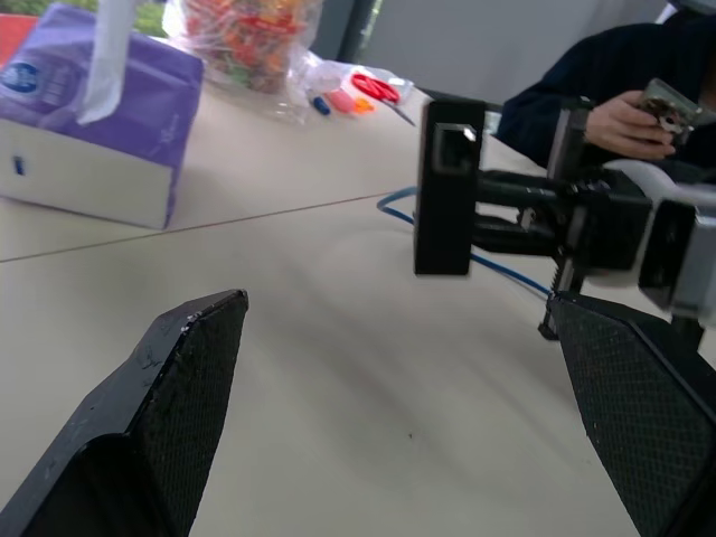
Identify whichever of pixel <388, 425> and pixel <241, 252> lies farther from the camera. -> Pixel <241, 252>.
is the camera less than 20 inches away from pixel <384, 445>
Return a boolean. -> True
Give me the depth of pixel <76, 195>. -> About 10.3 inches.
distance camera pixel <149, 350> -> About 2.7 inches.
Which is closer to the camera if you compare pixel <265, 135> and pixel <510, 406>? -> Pixel <510, 406>.
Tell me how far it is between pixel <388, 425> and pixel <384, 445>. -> About 0.5 inches.
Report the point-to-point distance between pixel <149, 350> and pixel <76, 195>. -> About 9.6 inches.
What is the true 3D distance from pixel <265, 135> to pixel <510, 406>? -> About 13.4 inches.
